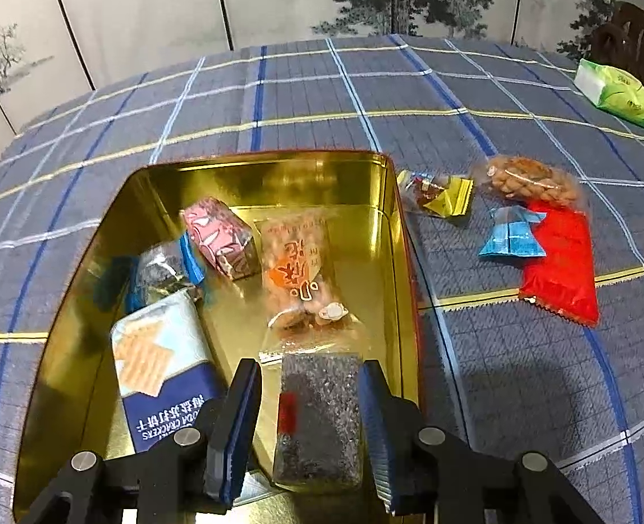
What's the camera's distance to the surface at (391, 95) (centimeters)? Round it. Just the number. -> 35
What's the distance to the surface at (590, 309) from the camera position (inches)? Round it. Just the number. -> 7
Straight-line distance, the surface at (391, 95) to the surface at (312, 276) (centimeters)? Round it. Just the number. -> 27
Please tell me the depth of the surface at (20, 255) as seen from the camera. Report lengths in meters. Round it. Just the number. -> 0.25
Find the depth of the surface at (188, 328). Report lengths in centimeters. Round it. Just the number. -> 17
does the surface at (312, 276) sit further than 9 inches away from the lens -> nope
